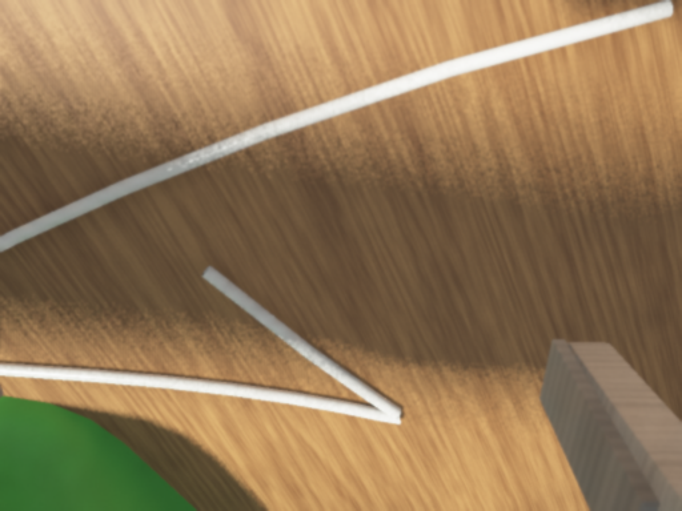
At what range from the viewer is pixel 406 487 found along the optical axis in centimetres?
17.8

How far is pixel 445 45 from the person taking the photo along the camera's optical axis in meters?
0.121

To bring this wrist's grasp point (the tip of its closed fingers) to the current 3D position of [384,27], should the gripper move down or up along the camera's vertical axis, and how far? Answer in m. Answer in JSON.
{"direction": "up", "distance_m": 0.065}

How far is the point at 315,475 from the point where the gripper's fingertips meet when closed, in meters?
0.082

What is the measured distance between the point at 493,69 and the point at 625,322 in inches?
2.91

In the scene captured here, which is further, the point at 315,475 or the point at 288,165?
the point at 315,475

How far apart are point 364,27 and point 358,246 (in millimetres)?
49

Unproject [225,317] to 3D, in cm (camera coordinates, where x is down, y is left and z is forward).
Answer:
(1.5, 2.9, 15.1)

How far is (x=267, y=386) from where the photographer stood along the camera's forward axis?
161mm

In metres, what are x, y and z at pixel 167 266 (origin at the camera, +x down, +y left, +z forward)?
(0.003, 0.041, 0.144)

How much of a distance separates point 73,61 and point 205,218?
4.2cm

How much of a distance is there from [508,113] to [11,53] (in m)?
0.102

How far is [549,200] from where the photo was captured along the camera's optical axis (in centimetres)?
13.7

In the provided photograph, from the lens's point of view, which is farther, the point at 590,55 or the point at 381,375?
the point at 381,375

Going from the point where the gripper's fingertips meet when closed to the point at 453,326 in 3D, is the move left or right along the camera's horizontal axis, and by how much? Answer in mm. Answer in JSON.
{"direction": "right", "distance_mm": 41}

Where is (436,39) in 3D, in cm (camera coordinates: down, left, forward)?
(-4.3, -1.9, 12.1)

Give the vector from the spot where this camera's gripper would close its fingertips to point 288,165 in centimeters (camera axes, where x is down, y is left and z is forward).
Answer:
(-3.9, -0.1, 2.5)

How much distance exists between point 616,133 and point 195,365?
115 mm

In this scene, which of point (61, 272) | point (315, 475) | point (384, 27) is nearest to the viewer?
point (384, 27)

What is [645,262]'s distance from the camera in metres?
0.144

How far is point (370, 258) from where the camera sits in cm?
14.3

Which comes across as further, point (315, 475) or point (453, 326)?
point (315, 475)

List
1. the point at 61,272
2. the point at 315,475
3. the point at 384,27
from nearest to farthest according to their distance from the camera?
the point at 384,27
the point at 61,272
the point at 315,475

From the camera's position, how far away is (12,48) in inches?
4.76

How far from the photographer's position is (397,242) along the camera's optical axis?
141 millimetres

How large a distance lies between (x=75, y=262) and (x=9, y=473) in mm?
51

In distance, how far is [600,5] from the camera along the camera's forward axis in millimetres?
118
